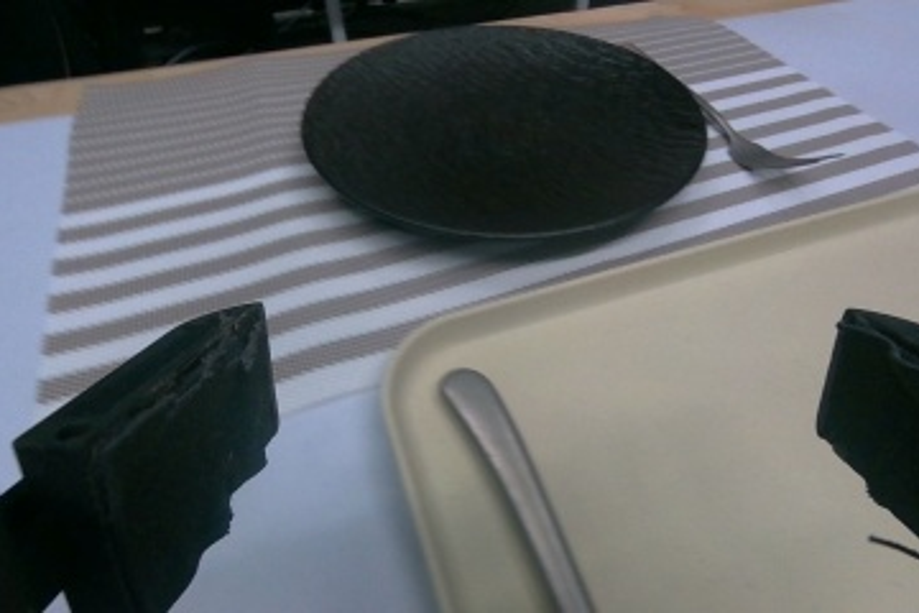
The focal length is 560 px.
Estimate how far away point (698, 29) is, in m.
0.420
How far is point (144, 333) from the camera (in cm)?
21.6
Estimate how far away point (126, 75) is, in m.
0.396
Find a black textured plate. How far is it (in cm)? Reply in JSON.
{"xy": [493, 131], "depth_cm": 30.2}
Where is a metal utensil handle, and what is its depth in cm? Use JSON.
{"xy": [470, 392], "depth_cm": 19.2}
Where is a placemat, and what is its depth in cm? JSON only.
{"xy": [208, 226], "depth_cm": 25.9}
